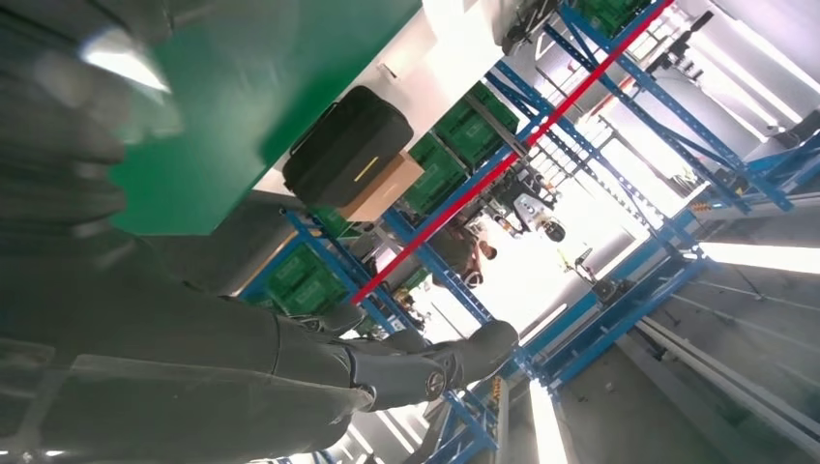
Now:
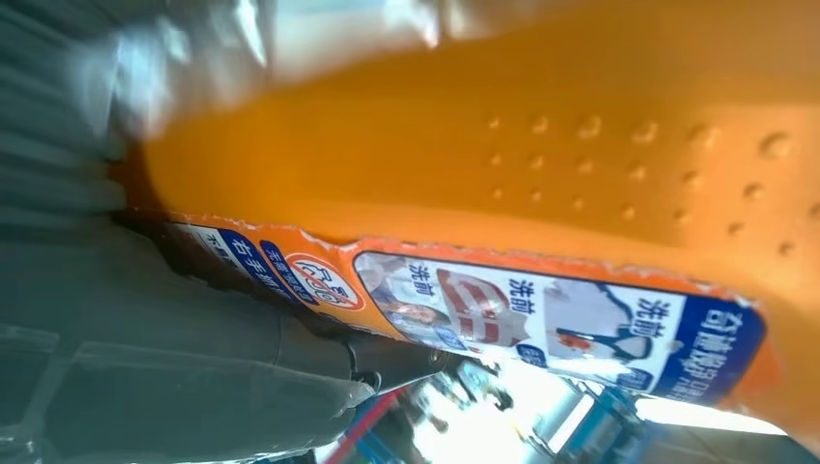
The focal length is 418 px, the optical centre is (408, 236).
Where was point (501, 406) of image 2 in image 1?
[554, 237]
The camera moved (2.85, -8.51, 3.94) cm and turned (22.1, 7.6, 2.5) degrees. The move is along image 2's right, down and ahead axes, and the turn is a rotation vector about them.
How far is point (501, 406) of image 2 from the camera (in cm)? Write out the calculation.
In image 1: (554, 237)
Lens distortion: small
Corrected for the turn = (554, 237) rotated by (-22.1, -7.6, -2.5) degrees = (506, 398)
Shift in y = 398 − 406 = -8 px, too small to triangulate
Depth by eye ≈ 391.8 cm
